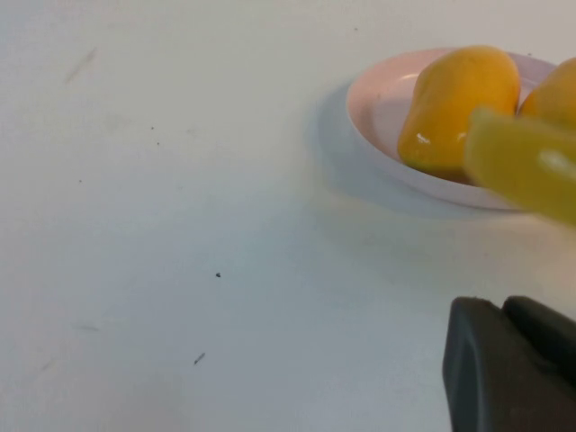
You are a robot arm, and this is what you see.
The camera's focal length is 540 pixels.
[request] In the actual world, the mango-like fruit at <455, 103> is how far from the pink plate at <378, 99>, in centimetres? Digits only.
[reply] 10.1
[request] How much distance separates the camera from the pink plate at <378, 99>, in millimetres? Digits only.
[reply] 407
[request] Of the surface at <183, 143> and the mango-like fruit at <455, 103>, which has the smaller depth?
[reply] mango-like fruit at <455, 103>
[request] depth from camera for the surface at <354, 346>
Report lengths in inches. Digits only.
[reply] 10.0
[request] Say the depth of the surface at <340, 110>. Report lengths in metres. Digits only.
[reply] 0.405
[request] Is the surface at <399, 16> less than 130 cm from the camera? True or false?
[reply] True
